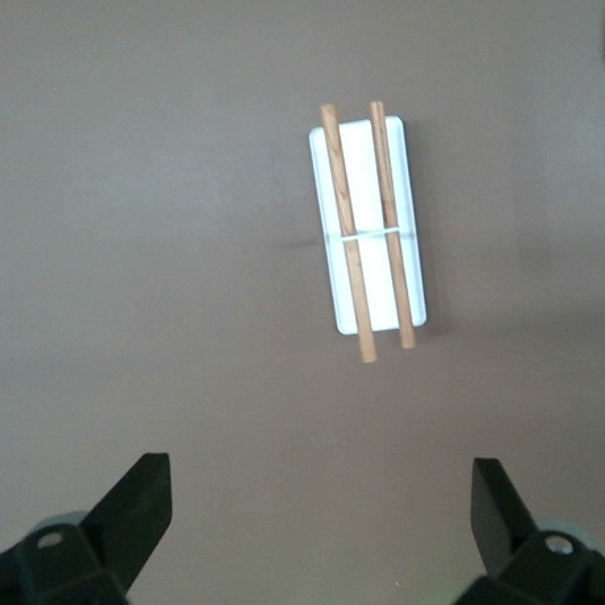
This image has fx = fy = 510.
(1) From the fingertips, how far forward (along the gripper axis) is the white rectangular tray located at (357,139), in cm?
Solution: 40.3 centimetres
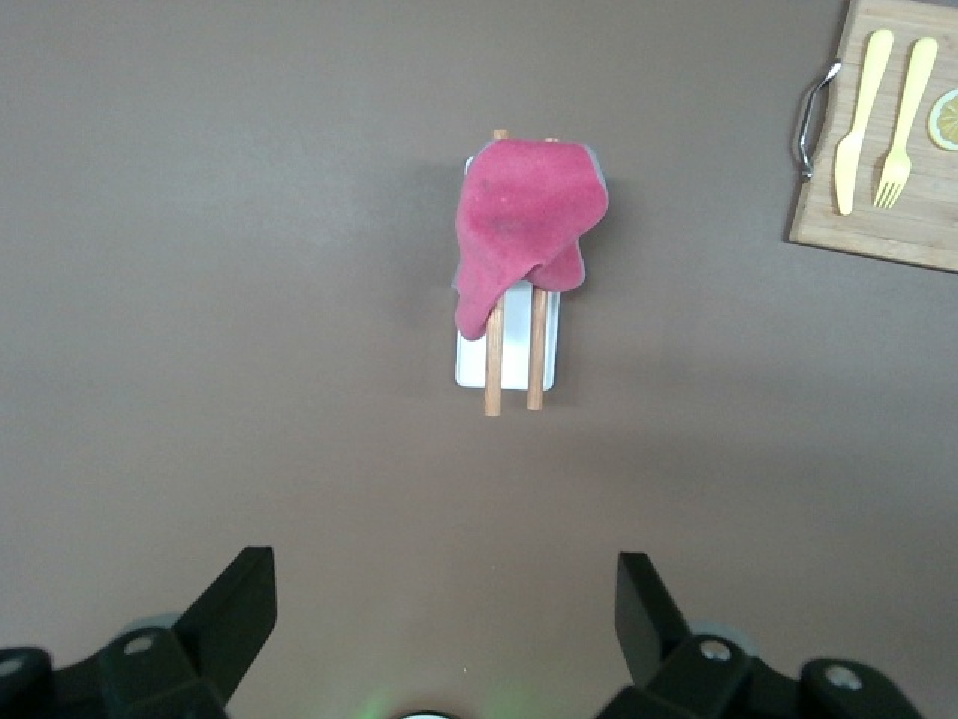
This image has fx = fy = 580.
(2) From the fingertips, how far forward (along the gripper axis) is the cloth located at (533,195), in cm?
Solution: 32.8 centimetres
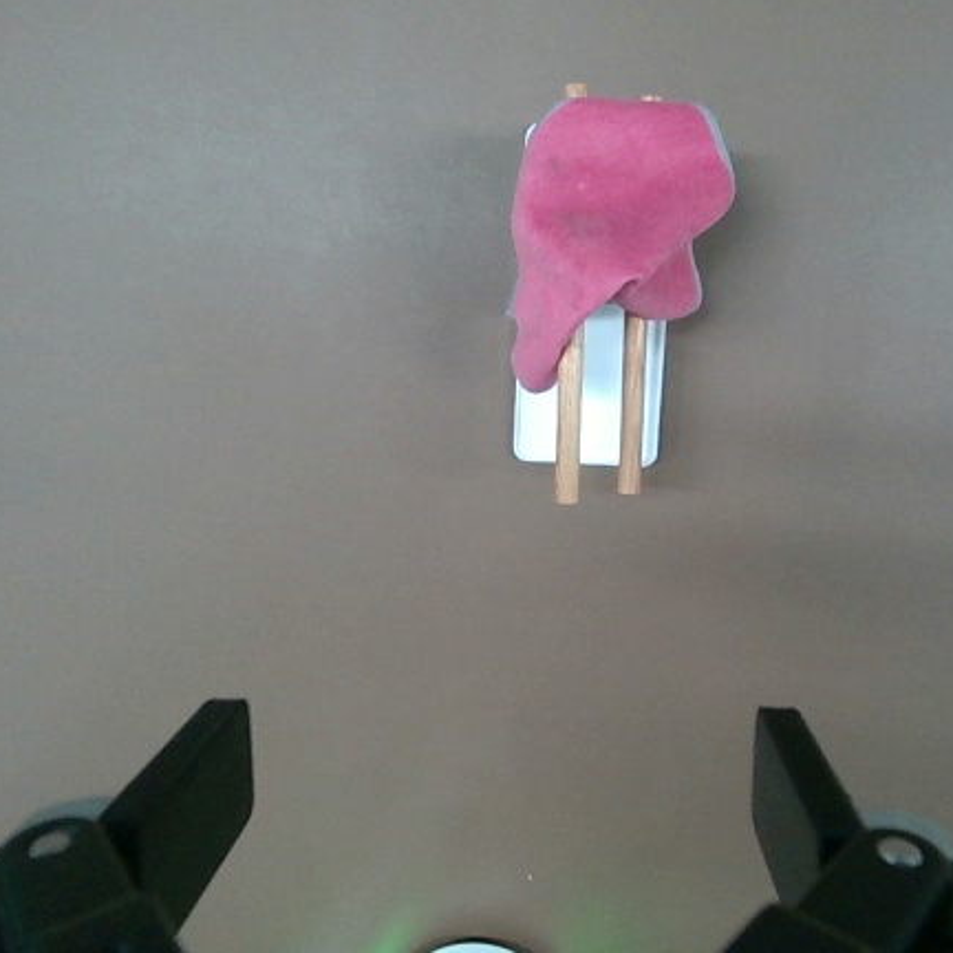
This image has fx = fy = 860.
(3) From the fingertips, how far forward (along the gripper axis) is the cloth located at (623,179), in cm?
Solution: 33.2 centimetres
